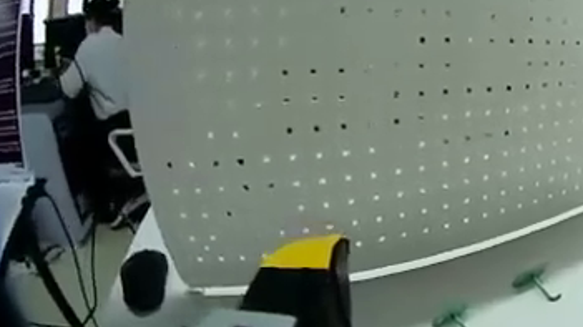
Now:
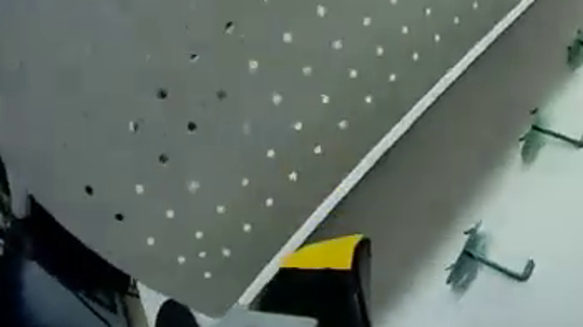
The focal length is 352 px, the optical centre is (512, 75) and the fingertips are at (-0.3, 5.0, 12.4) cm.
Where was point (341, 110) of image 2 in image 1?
[360, 236]
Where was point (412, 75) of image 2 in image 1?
[419, 241]
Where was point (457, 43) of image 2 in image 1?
[460, 237]
